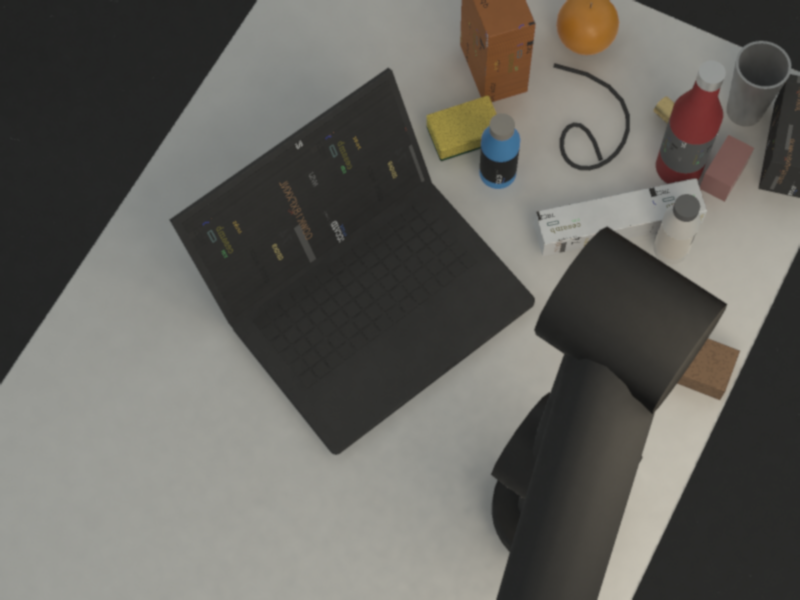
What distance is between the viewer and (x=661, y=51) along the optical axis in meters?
1.88

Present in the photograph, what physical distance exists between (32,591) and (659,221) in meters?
0.86

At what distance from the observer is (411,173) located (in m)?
1.77

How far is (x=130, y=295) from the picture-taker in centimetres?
176.4

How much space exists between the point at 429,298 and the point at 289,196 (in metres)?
0.21

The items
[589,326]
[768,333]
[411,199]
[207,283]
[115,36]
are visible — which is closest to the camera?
[589,326]

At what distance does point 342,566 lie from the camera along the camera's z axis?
64.31 inches

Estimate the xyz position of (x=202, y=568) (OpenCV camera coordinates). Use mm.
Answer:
(-226, 308, 1636)

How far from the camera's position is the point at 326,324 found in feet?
5.67

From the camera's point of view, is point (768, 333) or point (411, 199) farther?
point (768, 333)

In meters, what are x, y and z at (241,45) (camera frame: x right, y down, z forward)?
(-0.210, -0.338, 1.893)

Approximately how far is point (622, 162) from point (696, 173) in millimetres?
97

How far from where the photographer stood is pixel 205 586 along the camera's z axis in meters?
1.63

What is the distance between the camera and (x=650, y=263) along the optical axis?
1.14 metres

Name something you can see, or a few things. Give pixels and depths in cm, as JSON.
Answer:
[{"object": "bottle", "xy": [499, 152], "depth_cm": 172.1}, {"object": "sponge", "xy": [460, 127], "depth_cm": 180.6}]

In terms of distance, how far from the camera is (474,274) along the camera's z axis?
68.94 inches

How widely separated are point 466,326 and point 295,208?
0.25 m

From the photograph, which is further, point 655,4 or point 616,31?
point 655,4
